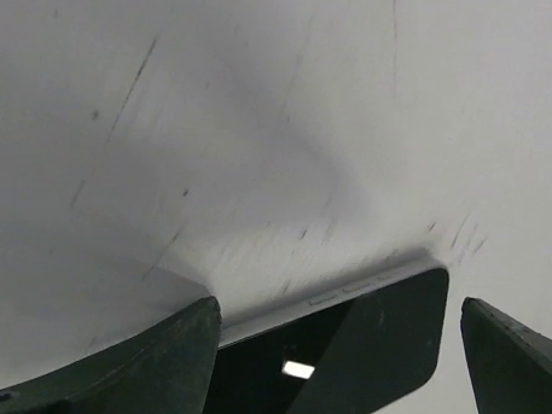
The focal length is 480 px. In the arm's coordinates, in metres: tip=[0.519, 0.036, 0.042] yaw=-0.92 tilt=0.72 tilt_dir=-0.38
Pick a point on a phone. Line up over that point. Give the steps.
Phone: pixel (330, 378)
Where the gripper would land: (297, 273)
Offset right in the image ≈ 0.009 m
Offset up in the image ≈ -0.049 m
Image right, in the arm's axes = (cos(yaw), sin(yaw)) = (cos(-0.92), sin(-0.92)) = (0.606, -0.796)
Image up, in the arm's axes = (-sin(yaw), cos(yaw)) = (0.796, 0.606)
Move = offset right × image right + offset up × image up = 0.009 × (0.606, -0.796) + (-0.049) × (0.796, 0.606) = (-0.034, -0.037) m
Goal = tip + move = (0.519, 0.036) + (-0.034, -0.037) = (0.485, -0.001) m
Distance to move = √((-0.034)² + (-0.037)²) = 0.050 m
Already lined up (within 0.02 m)? 0.050 ≥ 0.02, so no
